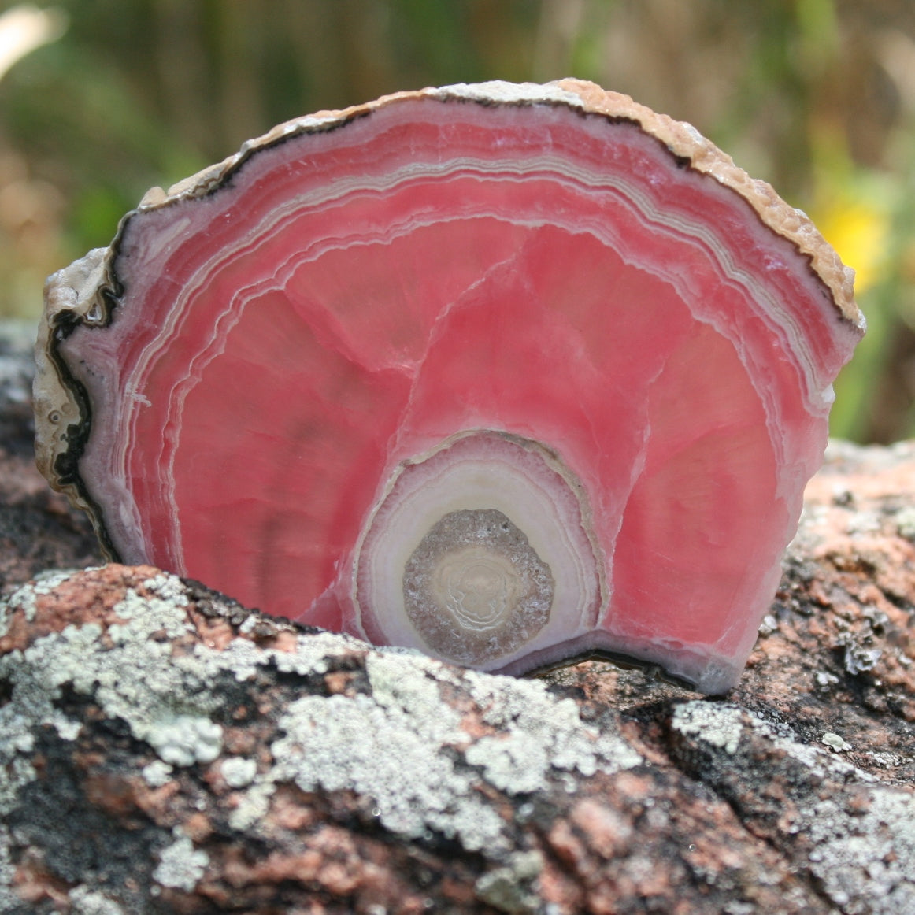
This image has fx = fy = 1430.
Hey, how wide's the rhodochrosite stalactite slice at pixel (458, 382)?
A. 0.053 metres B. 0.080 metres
B

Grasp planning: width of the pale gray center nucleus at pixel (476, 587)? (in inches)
0.6 inches

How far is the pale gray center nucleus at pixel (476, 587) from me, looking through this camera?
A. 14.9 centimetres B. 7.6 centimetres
A

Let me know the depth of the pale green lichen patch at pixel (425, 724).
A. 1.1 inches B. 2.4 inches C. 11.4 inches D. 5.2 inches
D

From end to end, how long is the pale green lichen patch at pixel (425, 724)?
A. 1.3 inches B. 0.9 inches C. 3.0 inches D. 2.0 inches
A

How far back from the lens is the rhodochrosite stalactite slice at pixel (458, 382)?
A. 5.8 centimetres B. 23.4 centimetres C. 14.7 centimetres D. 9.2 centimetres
C

